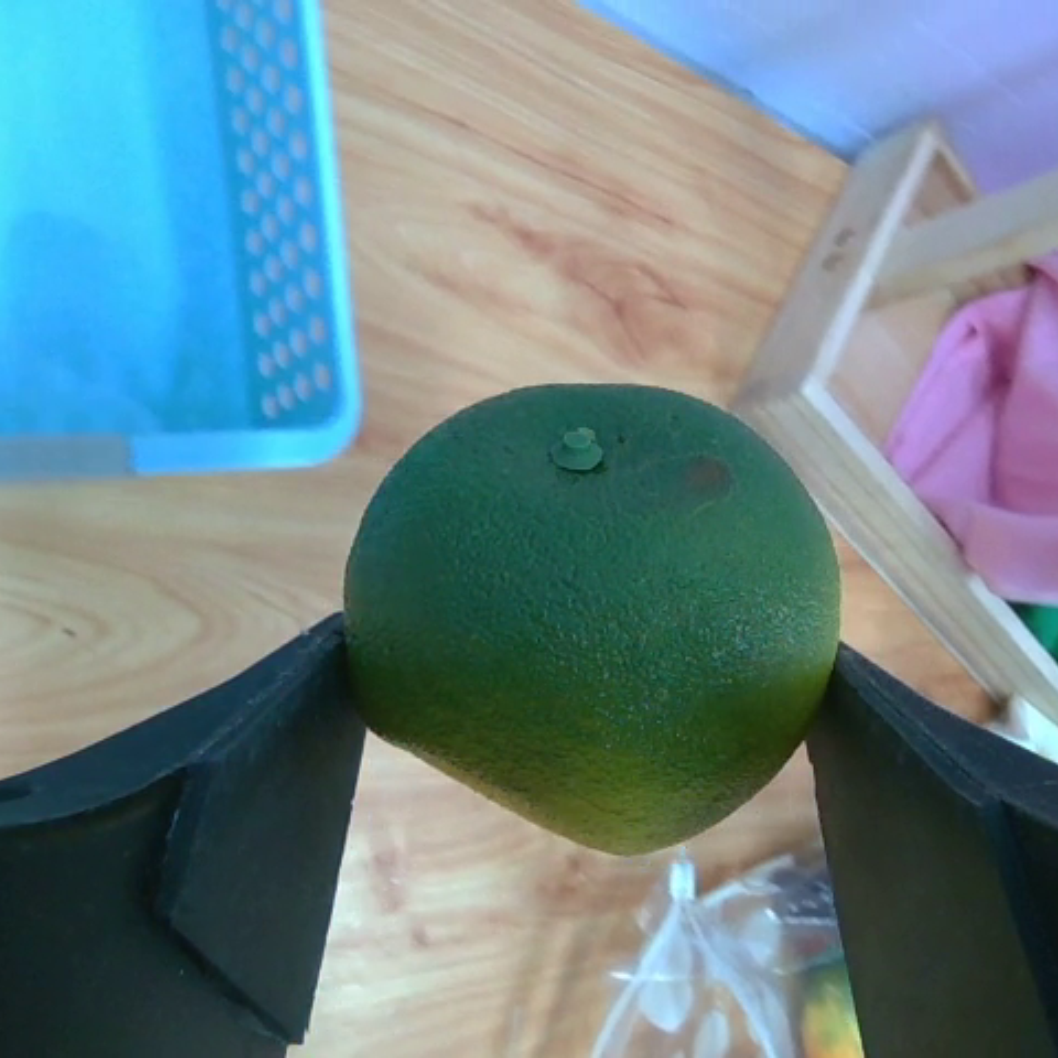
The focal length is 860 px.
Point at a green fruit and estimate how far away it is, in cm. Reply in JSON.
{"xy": [591, 618], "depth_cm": 10.5}
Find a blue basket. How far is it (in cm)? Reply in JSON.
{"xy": [73, 221], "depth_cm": 29.3}
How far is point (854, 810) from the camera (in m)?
0.117
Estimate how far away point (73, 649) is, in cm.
28.6
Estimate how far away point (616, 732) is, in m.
0.106
